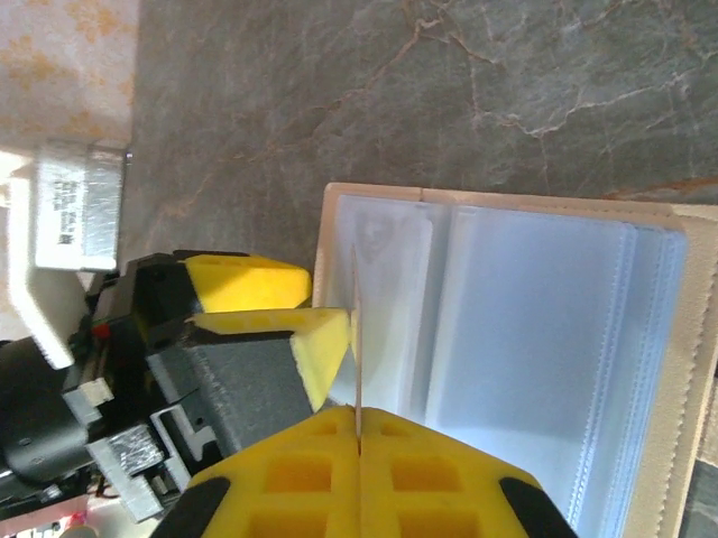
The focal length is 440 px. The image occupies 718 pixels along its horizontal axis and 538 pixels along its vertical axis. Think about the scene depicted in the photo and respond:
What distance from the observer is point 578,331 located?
12.5 cm

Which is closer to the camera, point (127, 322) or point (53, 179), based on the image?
point (53, 179)

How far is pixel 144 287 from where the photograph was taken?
194mm

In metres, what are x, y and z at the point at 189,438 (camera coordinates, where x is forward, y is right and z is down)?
(0.154, -0.062, 0.062)

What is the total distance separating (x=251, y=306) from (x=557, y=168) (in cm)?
15.5

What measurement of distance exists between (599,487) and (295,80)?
237mm

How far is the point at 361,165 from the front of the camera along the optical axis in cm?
20.7

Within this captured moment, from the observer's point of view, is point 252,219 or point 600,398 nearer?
point 600,398

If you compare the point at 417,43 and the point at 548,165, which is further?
the point at 417,43

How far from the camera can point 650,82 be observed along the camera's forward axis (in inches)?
4.67

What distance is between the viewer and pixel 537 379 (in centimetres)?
13.4

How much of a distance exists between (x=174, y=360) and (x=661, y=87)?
16.5 cm

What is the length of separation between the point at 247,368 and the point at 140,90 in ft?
1.49

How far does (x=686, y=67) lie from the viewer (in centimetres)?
11.3

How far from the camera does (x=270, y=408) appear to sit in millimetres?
156

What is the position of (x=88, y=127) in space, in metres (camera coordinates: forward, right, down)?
(0.552, -0.350, -0.176)

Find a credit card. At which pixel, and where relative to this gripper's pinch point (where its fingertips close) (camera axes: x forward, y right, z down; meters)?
[357, 325], offset (0.090, -0.003, -0.010)

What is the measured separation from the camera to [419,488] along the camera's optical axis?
7.2 centimetres
